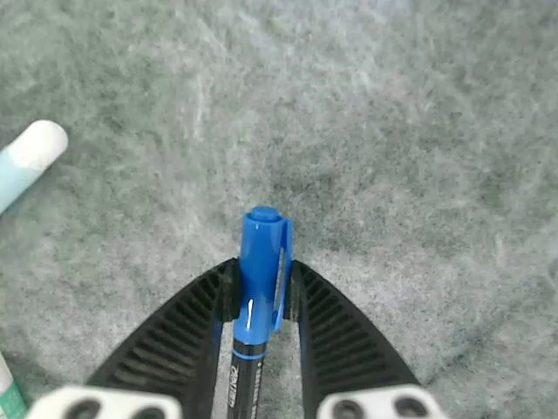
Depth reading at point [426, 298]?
13.9 cm
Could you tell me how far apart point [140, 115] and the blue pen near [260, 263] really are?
6.0 cm
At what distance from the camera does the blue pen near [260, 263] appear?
11.6 cm
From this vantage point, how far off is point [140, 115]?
12.4 cm
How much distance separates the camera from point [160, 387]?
8.2 cm
